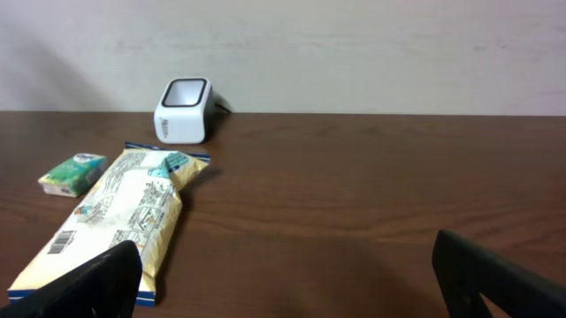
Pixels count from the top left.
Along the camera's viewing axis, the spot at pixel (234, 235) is 0.322 meters out.
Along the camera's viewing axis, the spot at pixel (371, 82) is 0.560 meters out.
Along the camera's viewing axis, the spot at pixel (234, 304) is 0.253 meters out.
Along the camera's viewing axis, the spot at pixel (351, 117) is 0.579 meters out.
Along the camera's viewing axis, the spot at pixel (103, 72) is 0.608 meters out.
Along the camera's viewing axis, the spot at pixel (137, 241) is 0.269 meters out.
